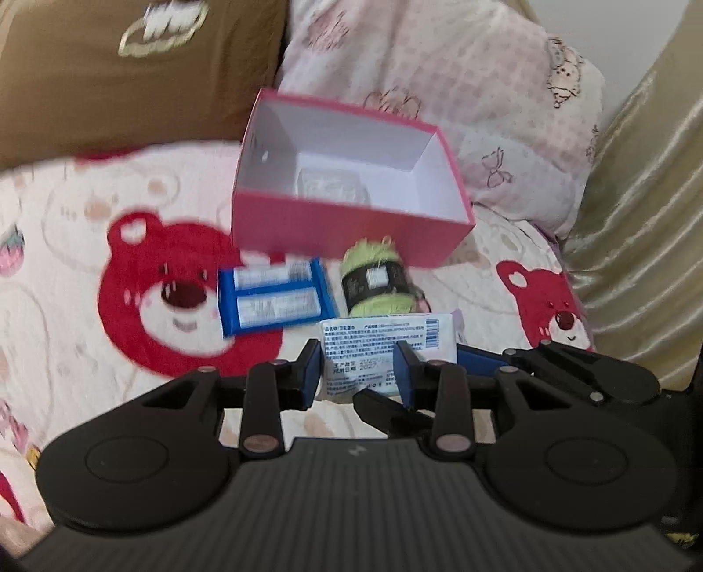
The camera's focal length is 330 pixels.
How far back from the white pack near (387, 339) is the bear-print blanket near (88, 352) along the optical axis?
Roughly 4.1 inches farther from the camera.
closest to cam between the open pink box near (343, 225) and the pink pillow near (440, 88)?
The nearer one is the open pink box.
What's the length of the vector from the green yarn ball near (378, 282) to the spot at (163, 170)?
Straight line: 13.9 inches.
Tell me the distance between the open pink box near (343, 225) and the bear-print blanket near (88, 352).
Best guess: 12.8 inches.
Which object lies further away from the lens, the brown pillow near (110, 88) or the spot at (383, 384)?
My answer is the brown pillow near (110, 88).
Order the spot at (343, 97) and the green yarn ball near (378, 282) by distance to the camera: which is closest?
The green yarn ball near (378, 282) is nearer.
